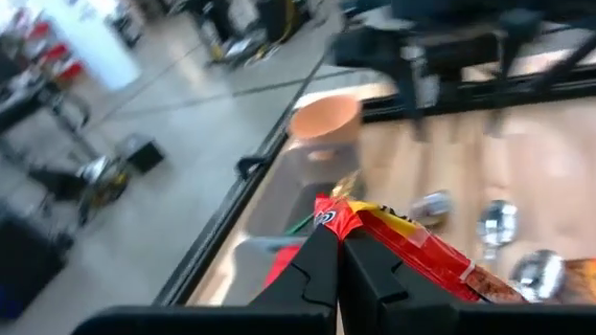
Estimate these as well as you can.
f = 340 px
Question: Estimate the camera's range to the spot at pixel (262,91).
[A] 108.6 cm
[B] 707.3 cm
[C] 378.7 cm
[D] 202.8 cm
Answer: C

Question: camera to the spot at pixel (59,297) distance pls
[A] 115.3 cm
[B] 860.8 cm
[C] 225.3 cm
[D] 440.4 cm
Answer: C

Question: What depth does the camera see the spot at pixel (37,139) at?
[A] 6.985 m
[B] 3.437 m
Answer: B

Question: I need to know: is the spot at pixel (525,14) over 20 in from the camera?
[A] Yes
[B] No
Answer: B

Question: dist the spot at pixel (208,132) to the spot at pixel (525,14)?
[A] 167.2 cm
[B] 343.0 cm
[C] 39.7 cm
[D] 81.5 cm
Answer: B

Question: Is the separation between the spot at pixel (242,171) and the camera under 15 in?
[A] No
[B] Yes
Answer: A

